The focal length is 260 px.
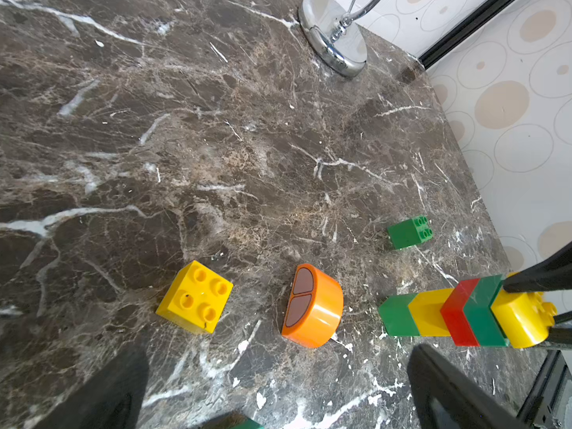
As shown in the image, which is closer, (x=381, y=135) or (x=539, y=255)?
(x=381, y=135)

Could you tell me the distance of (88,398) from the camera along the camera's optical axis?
67mm

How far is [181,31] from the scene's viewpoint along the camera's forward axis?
0.890 feet

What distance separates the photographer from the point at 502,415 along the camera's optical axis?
0.067m

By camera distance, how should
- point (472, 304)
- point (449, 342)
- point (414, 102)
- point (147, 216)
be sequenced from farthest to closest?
point (414, 102) → point (449, 342) → point (472, 304) → point (147, 216)

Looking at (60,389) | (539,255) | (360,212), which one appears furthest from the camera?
(539,255)

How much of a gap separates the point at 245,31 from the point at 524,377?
26.99 inches

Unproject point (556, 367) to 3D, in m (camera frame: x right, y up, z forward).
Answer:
(0.558, -0.295, 0.570)

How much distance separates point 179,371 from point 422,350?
0.514 feet

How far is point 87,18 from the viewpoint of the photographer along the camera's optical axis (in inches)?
8.47

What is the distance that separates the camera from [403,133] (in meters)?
0.507

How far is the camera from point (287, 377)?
0.222 metres

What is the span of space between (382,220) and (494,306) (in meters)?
0.175

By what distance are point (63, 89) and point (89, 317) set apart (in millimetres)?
155

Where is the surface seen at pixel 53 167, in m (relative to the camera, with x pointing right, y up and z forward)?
(-0.156, 0.030, 0.170)

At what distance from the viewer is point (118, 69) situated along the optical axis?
21.8cm

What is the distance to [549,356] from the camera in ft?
1.889

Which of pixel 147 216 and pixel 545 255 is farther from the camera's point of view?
pixel 545 255

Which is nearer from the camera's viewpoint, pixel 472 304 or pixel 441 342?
pixel 472 304

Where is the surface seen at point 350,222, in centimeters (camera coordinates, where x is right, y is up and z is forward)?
(8.0, -0.9, 33.3)

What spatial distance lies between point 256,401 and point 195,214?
0.473 feet

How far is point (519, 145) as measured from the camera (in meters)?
0.643

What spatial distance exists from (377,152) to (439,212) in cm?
16.8
